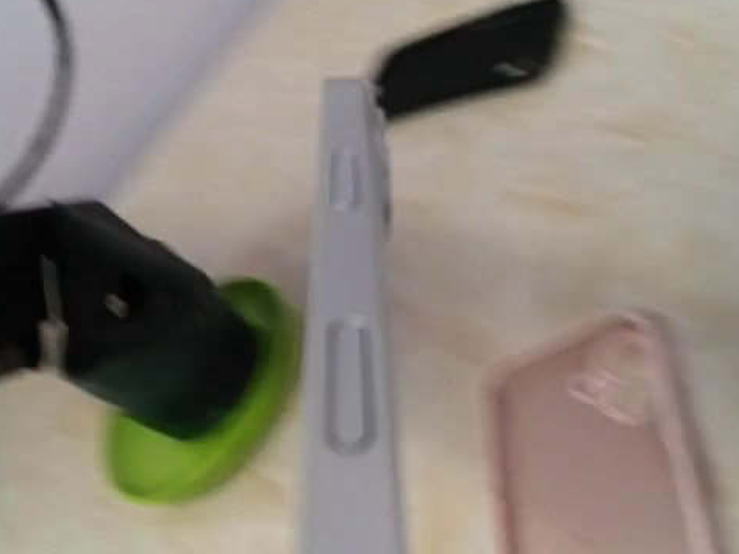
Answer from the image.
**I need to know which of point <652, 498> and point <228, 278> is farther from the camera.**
Point <228, 278>.

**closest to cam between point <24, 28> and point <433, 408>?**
Point <433, 408>.

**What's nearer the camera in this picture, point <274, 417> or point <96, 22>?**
Point <274, 417>.

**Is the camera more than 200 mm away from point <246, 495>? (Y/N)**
Y.

